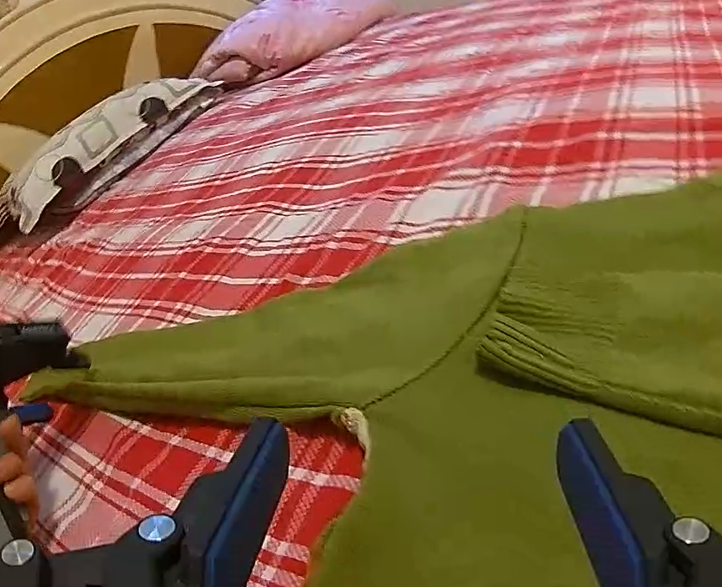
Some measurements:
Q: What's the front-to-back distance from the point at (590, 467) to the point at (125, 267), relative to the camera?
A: 508 mm
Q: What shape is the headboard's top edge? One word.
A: Curved
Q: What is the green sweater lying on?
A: It is lying on a bed.
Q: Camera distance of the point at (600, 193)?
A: 339 mm
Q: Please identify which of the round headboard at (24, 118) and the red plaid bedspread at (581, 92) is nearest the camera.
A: the red plaid bedspread
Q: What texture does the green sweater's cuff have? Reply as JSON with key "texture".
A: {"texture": "ribbed"}
